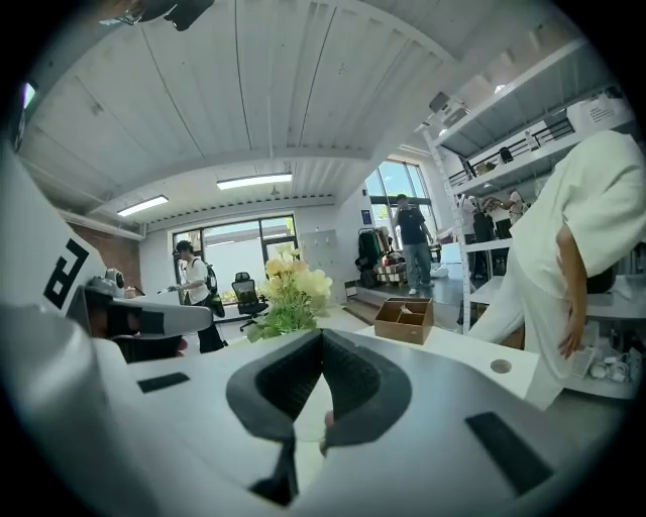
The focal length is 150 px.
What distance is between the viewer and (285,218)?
3.966m

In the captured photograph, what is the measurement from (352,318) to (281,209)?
119.83 inches

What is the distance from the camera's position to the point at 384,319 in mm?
601

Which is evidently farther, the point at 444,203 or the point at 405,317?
the point at 444,203

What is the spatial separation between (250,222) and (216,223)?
915 mm

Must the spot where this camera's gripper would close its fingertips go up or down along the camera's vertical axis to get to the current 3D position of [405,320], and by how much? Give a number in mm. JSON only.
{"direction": "down", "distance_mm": 187}

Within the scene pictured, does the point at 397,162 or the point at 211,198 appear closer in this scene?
the point at 211,198

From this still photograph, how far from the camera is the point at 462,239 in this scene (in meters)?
0.850

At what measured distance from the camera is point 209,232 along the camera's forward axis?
3.487 m

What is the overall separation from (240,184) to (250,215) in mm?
1641

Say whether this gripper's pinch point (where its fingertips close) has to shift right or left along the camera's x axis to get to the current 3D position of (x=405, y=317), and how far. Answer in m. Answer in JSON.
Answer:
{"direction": "right", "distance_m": 0.315}

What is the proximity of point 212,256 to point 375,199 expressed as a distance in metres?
5.146

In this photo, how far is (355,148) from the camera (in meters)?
2.254

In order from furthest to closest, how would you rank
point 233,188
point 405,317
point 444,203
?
point 444,203 > point 233,188 > point 405,317

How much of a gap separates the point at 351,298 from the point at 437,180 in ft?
21.081

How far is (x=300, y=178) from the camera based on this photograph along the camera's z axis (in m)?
2.934

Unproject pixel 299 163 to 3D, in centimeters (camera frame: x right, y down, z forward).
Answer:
(-40.3, -164.5, 242.7)

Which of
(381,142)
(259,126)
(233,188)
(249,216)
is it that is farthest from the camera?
(249,216)

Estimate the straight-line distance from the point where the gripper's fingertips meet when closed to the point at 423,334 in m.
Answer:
0.503

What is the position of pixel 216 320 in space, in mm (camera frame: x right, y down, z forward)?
(-2547, 1553, 3085)

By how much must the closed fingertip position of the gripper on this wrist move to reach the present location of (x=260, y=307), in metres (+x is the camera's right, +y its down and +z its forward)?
(-1.203, 0.960, 2.703)

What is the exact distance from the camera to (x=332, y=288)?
11.526ft

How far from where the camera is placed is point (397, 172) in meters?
5.196

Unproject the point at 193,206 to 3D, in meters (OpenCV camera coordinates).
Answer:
(-3.032, -1.173, 2.862)

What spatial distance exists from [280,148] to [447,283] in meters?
3.635

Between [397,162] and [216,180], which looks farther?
[397,162]

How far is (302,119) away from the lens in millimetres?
1513
